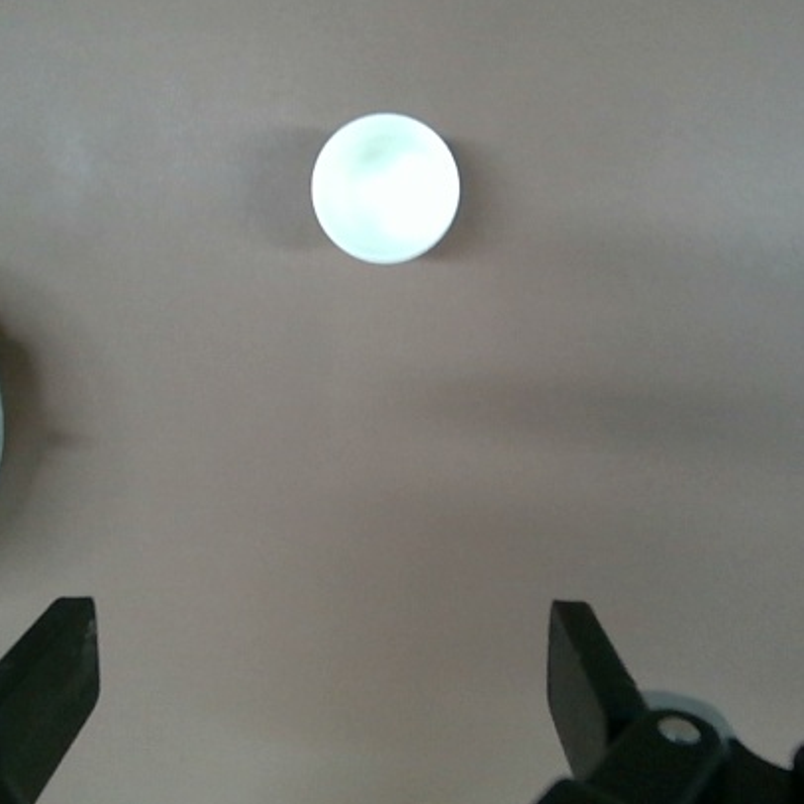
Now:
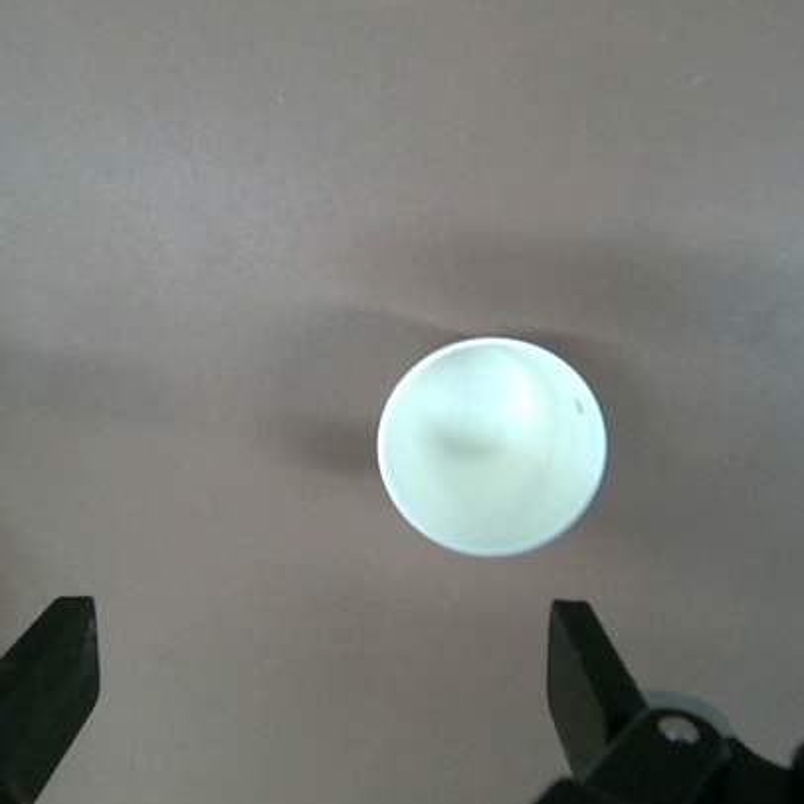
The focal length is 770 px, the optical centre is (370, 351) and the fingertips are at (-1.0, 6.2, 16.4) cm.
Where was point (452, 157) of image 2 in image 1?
[361, 15]
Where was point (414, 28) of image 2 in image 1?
out of view
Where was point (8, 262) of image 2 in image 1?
[49, 110]
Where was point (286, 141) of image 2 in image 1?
[243, 9]
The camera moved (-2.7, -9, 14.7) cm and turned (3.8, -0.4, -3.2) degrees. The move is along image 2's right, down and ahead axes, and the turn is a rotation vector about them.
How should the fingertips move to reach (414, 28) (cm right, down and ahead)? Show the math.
Match in image 1: out of view, so can't triangulate
Depth by eye ≈ 32.7 cm
Right of the camera = (x - centre x) * depth / focal length = (414 - 370) * 32.7 / 770 = 1.9 cm
Down from the camera = (y - centre y) * depth / focal length = (28 - 351) * 32.7 / 770 = -13.7 cm
Offset = (right, down, depth) - fingertips = (1.9, -13.7, 32.7) - (-1.0, 6.2, 16.4) = (2.9, -19.9, 16.3) cm
Between the fingers? no
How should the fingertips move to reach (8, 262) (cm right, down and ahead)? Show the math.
Match in image 1: (49, 110)
Lens distortion: small
Corrected for the turn = (49, 110) rotated by (-3.8, 0.4, 3.2) degrees = (74, 149)
Shift in y = 149 - 262 = -113 px
Pixels from centre = 149 - 351 = -202 px
Depth = (focal length * move down - pixels from centre * move ahead) / shift = (770 * (-9) - (-202) * 14.7) / (-113) = (-6930 - (-2969.4)) / (-113) = -3960.6 / (-113) = 35.0 cm
Right of the camera ≈ -16.6 cm
Down from the camera ≈ -4.1 cm
Offset = (right, down, depth) - fingertips = (-16.6, -4.1, 35.0) - (-1.0, 6.2, 16.4) = (-15.6, -10.3, 18.6) cm
Between the fingers? no
